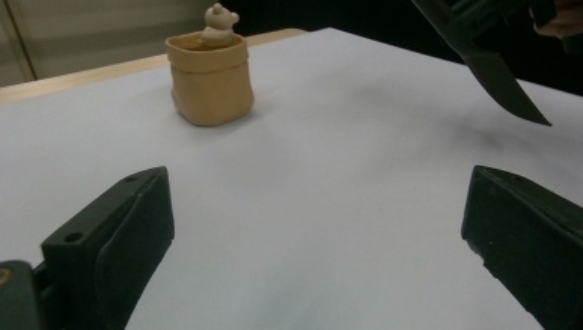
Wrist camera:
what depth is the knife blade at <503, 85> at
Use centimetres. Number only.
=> 30.0
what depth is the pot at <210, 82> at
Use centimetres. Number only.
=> 29.9
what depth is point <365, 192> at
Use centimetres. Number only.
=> 27.2
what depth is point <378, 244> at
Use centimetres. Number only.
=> 22.7
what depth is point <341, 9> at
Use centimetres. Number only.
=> 112.8
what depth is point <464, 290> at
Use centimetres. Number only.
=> 20.4
